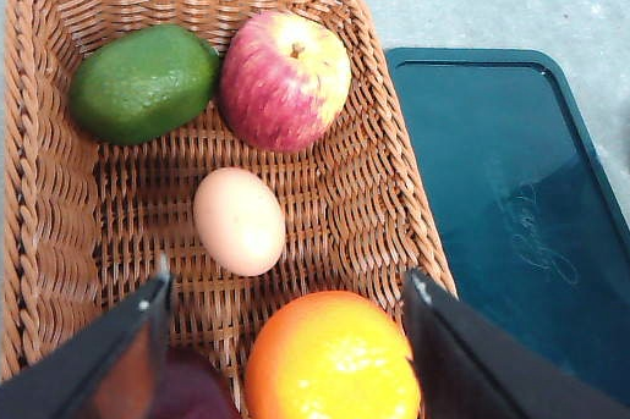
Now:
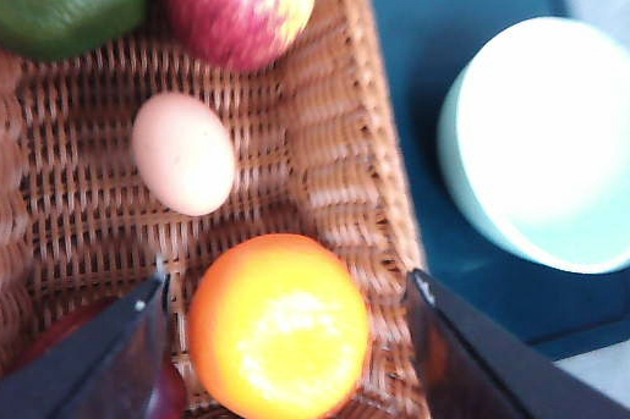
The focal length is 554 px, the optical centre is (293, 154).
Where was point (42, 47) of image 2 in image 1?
[122, 127]
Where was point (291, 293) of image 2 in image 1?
[346, 338]
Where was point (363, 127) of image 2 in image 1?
[399, 193]
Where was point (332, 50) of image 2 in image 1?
[365, 130]
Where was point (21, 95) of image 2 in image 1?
[98, 176]
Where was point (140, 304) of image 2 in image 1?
on the gripper
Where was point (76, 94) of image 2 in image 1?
[144, 175]
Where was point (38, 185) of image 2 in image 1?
[108, 253]
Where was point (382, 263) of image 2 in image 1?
hidden
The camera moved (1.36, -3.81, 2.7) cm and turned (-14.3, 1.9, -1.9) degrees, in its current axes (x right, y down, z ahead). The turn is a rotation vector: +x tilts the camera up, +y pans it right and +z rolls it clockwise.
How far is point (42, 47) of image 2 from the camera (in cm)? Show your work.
In image 1: (122, 127)
Lens distortion: small
With the camera's turn undone = (122, 127) rotated by (14.3, -1.9, 1.9) degrees = (96, -24)
Disparity in y = -24 − 47 = -71 px
Pixels from centre = -24 − 154 = -178 px
Depth = (focal length × move down − pixels from centre × move ahead) / disparity = (554 × (-3.81) − (-178) × 2.7) / (-71) = (-2110.74 − (-480.6)) / (-71) = -1630.14 / (-71) = 23.0 cm
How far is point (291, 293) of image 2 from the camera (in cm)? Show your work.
In image 1: (346, 338)
Lens distortion: small
With the camera's turn undone = (346, 338) rotated by (14.3, -1.9, 1.9) degrees = (322, 194)
Disparity in y = 194 − 293 = -99 px
Pixels from centre = 194 − 154 = 40 px
Depth = (focal length × move down − pixels from centre × move ahead) / disparity = (554 × (-3.81) − 40 × 2.7) / (-99) = (-2110.74 − 108) / (-99) = -2218.74 / (-99) = 22.4 cm
